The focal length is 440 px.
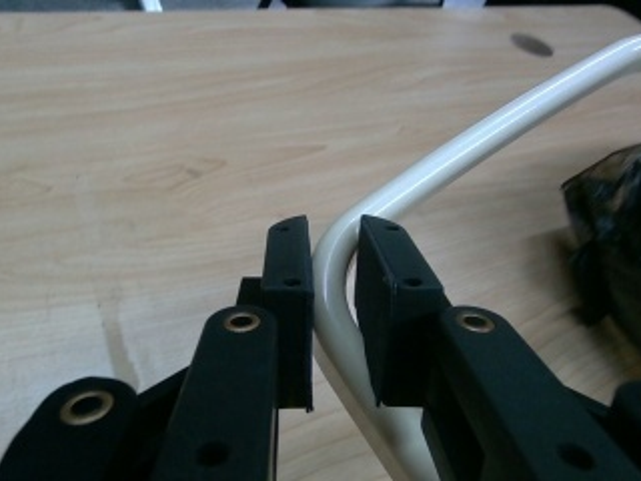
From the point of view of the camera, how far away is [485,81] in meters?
0.413

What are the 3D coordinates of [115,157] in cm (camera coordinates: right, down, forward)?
(-12.3, -5.0, 25.2)

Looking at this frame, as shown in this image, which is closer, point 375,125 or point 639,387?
point 639,387

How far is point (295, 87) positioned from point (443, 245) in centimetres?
17.1

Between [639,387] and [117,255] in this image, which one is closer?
[639,387]

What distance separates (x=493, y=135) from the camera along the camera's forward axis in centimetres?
12.1

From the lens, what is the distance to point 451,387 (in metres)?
0.068

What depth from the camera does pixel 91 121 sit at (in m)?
0.266

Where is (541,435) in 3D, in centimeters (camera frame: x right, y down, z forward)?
(2.5, 2.2, 5.1)

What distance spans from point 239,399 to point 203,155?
0.235 meters

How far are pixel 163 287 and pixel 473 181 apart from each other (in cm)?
22.2

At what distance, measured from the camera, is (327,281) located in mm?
99

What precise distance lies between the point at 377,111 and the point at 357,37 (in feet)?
0.384

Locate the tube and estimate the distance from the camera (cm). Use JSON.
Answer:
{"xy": [469, 141], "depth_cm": 12.0}

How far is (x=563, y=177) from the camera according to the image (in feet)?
1.122

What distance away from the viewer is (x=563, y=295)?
264mm

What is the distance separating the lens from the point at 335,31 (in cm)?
41.3

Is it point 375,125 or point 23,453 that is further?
point 375,125
